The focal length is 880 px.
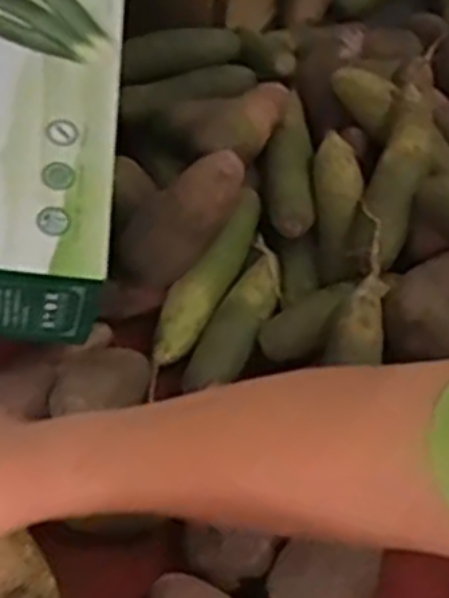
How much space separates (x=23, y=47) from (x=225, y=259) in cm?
29.4

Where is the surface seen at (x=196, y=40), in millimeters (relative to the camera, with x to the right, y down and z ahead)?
(-36, -324, 1102)

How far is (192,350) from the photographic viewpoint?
0.907m

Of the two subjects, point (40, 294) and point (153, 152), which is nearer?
point (40, 294)

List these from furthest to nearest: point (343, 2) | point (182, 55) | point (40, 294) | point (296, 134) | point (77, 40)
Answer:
point (343, 2) → point (182, 55) → point (296, 134) → point (77, 40) → point (40, 294)

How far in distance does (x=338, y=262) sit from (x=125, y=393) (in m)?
0.306

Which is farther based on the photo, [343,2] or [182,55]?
[343,2]

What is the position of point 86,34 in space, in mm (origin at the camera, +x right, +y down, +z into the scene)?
(-130, -249, 821)

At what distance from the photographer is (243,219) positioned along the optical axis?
93.8cm

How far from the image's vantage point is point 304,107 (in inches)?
41.64

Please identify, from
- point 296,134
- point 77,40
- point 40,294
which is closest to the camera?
point 40,294

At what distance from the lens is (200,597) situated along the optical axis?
71.6 cm

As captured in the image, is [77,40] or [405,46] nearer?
[77,40]

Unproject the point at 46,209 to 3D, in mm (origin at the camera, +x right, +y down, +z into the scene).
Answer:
(-149, -74, 727)

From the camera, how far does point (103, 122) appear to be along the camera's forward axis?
2.537 feet

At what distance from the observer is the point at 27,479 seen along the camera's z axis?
37.5cm

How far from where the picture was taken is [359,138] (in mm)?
1006

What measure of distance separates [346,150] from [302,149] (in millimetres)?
72

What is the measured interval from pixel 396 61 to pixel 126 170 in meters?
0.424

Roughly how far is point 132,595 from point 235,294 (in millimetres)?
324

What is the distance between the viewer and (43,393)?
0.840 m

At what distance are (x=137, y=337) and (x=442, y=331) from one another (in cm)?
31.7

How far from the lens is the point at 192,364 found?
35.46 inches
